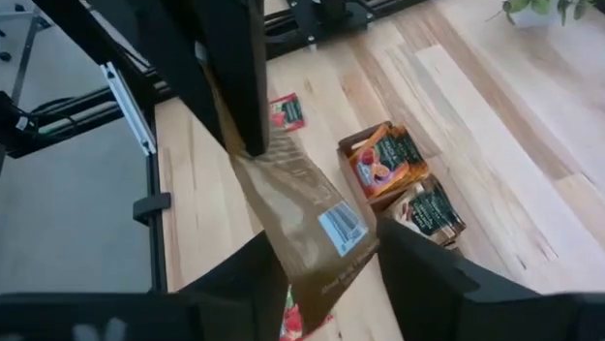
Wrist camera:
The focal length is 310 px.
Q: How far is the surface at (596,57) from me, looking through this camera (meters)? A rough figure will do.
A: ~0.43 m
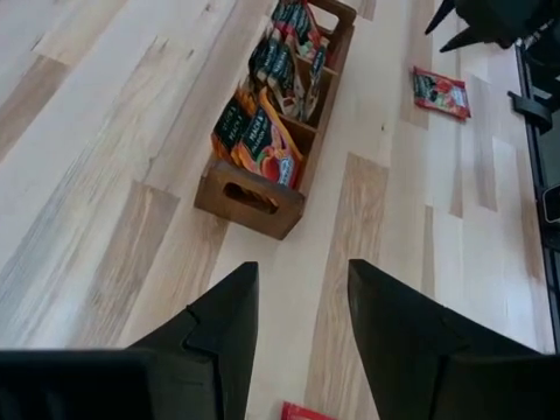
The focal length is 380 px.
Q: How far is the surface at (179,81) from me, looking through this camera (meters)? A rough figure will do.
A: ~0.36 m
